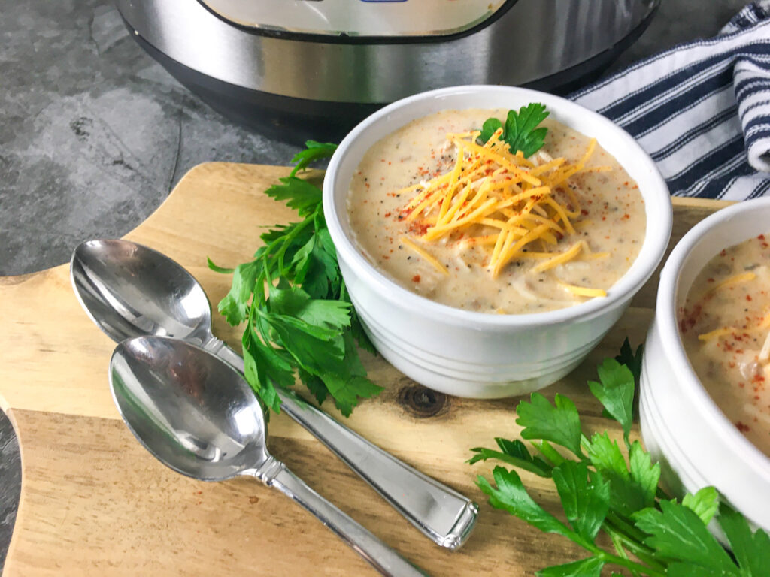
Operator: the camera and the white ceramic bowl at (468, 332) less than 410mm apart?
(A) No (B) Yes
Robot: (B) Yes
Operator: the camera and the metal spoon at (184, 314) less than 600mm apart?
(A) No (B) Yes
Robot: (B) Yes
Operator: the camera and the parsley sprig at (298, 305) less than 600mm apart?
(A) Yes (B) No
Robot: (A) Yes
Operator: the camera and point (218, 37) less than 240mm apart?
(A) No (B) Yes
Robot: (A) No
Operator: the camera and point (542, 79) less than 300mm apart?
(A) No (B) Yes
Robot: (A) No
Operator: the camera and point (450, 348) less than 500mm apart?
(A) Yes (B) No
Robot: (A) Yes
